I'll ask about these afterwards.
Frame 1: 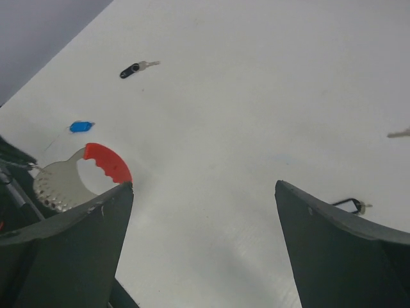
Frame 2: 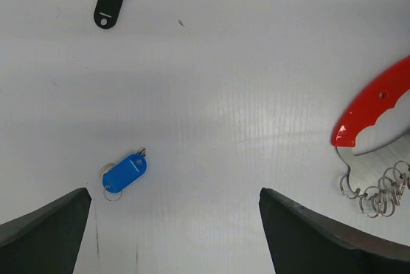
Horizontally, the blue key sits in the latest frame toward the left.
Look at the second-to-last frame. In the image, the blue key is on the left.
